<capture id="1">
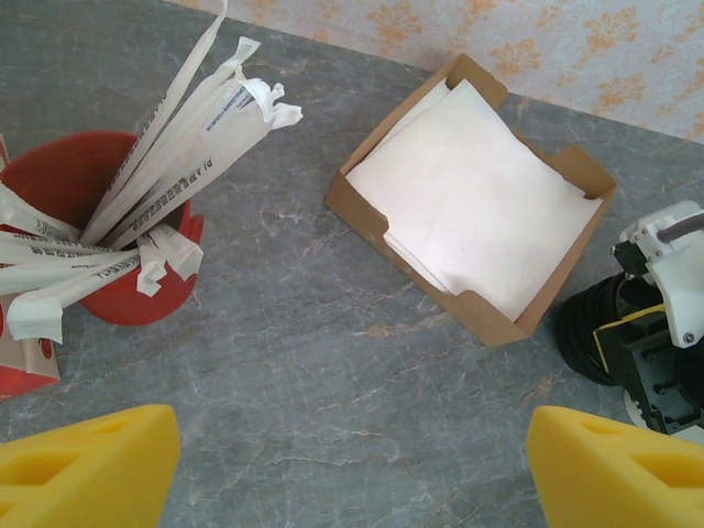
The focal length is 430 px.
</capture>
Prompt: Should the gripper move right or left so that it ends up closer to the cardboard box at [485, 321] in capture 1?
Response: Right

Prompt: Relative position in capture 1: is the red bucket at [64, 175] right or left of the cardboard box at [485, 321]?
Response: Left

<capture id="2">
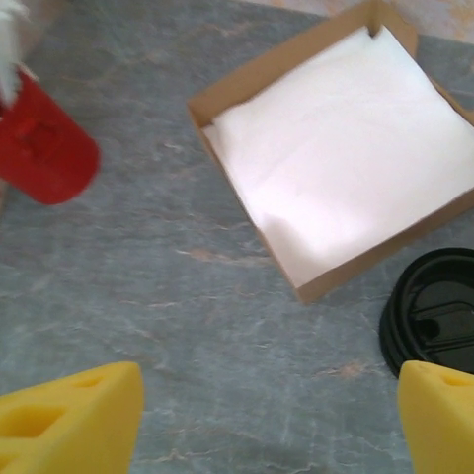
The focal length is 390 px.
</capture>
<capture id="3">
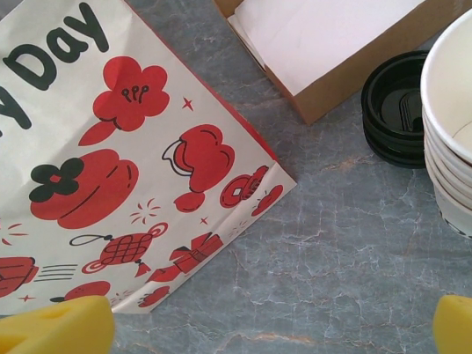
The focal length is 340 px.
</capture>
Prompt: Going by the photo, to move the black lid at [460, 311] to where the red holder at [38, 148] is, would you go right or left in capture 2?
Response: Left

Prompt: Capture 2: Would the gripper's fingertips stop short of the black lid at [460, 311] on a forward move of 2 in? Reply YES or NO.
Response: YES

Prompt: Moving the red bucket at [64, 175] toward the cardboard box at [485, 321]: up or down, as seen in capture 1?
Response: Down

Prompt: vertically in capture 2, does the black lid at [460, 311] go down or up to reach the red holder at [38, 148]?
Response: Up

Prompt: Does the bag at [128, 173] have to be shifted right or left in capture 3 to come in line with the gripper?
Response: Right

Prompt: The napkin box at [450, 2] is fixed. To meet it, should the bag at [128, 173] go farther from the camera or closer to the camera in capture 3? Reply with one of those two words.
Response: Farther

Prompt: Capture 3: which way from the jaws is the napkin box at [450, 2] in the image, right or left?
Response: Right

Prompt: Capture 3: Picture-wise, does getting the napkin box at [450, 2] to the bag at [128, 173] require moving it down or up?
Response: Down

